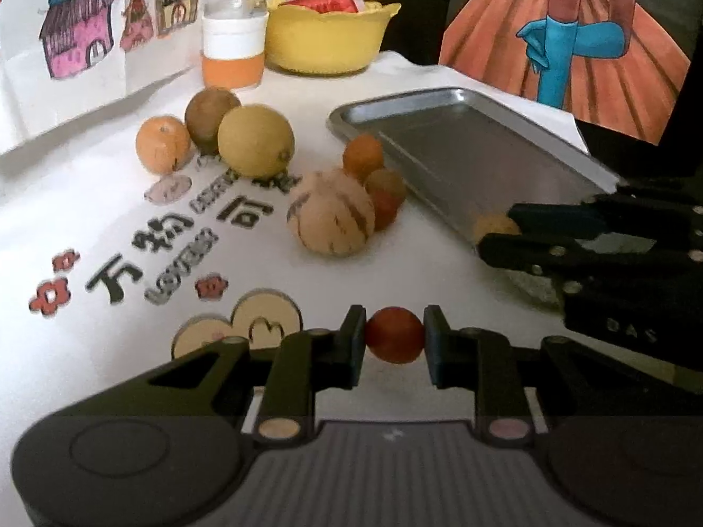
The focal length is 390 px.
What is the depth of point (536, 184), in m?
0.34
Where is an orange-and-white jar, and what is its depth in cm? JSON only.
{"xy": [233, 51], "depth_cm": 39.6}
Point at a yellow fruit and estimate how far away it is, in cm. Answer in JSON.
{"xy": [256, 140], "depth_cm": 25.7}
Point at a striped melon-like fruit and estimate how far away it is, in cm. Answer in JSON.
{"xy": [331, 220], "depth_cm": 20.8}
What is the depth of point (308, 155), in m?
0.33
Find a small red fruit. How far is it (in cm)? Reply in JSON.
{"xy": [395, 333], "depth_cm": 13.5}
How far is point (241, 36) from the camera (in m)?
0.39
